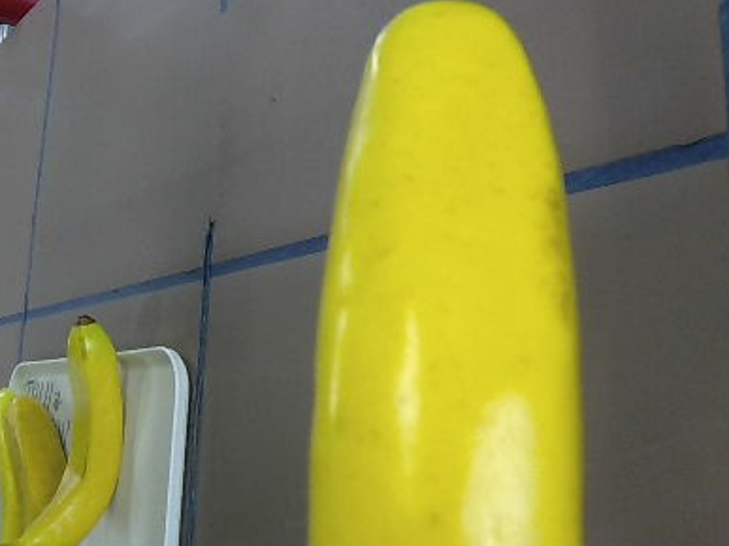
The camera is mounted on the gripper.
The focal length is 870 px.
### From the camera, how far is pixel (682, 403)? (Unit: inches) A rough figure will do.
13in

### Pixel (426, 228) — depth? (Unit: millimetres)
144mm

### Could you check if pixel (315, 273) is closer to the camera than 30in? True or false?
true

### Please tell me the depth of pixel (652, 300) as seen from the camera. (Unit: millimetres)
347mm

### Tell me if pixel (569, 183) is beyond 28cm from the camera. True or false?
true

